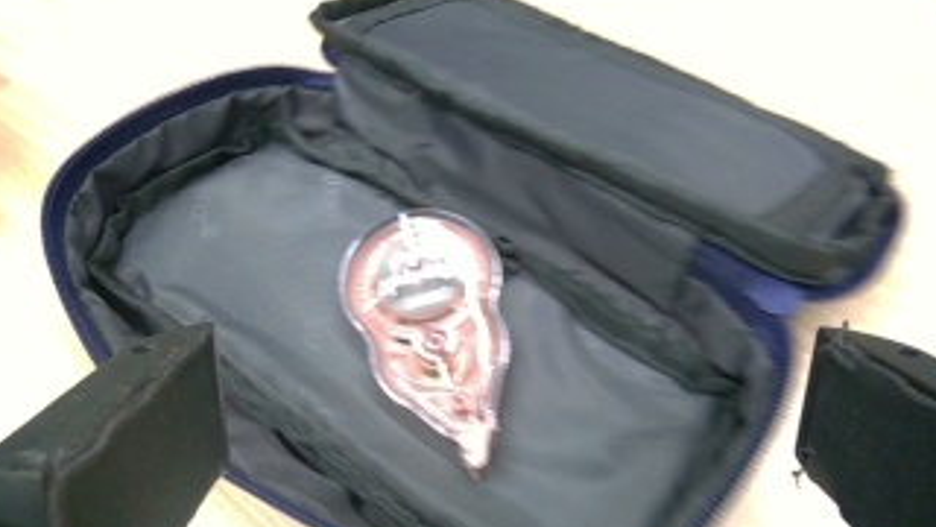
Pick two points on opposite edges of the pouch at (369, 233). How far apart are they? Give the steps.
Real size ≈ 22.4 cm
Edges: (132, 115), (768, 433)
Size in the image = √((768 - 132)² + (433 - 115)²) = 711 px
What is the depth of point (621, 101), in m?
0.22
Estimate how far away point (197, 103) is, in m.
0.23
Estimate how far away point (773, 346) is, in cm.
17.3
